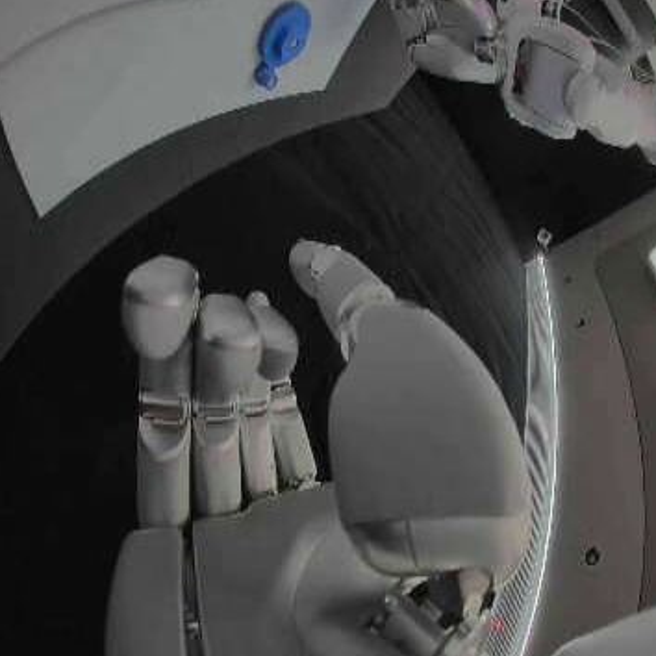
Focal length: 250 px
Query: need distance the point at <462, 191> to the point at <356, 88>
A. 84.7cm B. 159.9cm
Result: B.
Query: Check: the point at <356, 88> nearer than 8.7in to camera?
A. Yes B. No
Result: B.
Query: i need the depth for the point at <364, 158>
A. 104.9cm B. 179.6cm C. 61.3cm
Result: A.
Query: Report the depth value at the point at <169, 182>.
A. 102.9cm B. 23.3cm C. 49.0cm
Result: B.
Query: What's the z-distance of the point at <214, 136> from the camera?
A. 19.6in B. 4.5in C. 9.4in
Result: C.
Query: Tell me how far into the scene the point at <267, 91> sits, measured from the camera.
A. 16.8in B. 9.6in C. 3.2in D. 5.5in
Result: B.
